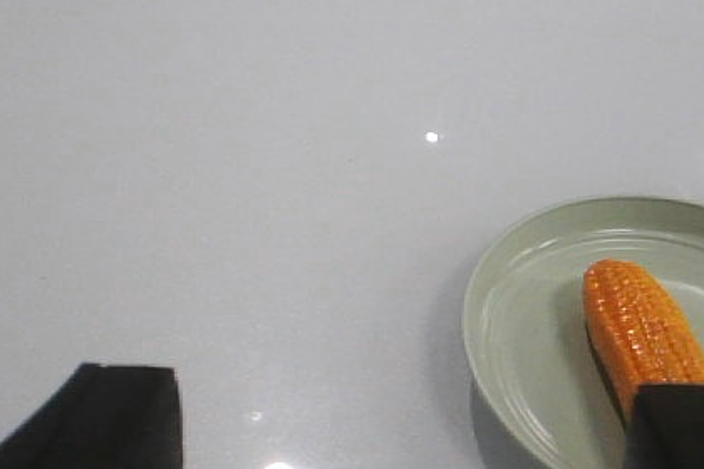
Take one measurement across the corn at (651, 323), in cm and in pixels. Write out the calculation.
Actual size ≈ 4.2 cm
Endpoints: (596, 348), (682, 310)
Size in the image = √((682 - 596)² + (348 - 310)²) = 94 px
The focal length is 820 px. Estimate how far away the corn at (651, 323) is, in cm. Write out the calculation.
Depth = focal length × actual size / size in the image = 820 × 4.2 / 94 = 36.6 cm
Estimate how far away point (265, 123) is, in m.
0.550
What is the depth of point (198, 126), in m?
0.545
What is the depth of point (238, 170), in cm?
51.2
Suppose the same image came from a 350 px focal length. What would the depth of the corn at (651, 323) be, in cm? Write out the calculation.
Depth = focal length × actual size / size in the image = 350 × 4.2 / 94 = 15.6 cm
